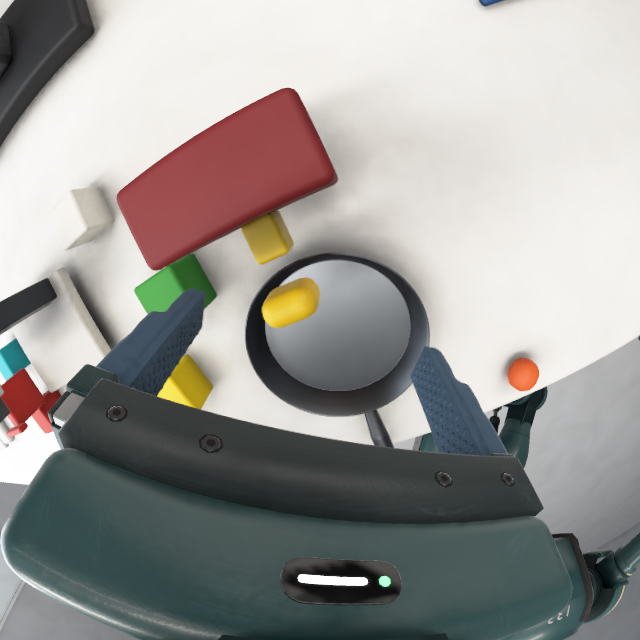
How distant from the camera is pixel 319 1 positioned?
194 mm

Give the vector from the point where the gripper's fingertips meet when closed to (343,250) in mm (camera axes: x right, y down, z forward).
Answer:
(26, -76, 150)

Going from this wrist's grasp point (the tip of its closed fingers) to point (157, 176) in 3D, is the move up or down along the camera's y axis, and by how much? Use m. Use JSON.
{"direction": "up", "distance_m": 0.085}

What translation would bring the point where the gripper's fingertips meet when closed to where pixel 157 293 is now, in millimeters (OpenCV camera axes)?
(-153, -34, 121)

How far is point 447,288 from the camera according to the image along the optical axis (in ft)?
1.016

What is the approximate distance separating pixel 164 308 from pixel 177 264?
45 mm

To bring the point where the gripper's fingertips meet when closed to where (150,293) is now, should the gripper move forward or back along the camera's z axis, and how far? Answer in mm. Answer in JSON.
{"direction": "forward", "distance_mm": 121}

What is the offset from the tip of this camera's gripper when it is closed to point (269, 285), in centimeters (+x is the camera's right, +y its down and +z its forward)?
(-4.4, -4.1, 13.8)

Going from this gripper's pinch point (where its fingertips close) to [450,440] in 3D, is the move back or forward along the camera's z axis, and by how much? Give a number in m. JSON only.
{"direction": "back", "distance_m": 0.044}

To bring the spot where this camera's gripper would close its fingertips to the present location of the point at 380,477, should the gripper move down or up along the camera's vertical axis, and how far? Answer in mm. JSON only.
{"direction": "down", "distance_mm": 24}

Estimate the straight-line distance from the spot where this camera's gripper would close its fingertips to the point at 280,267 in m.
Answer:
0.176

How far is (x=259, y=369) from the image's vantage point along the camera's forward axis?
328mm

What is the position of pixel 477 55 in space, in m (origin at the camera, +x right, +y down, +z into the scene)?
(0.155, -0.261, 0.204)

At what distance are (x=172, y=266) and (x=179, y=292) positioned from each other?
0.99 inches

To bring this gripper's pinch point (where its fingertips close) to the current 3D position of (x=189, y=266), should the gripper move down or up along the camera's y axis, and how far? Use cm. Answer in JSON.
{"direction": "up", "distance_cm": 6.2}

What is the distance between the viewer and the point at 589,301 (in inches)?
11.73

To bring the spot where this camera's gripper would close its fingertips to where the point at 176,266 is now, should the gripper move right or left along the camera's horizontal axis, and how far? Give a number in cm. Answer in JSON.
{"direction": "left", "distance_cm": 13.2}

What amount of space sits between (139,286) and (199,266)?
0.222 feet

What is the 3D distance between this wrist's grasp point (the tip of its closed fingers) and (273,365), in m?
0.206

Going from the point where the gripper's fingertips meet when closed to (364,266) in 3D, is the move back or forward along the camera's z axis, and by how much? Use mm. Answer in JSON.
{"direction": "forward", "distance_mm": 150}
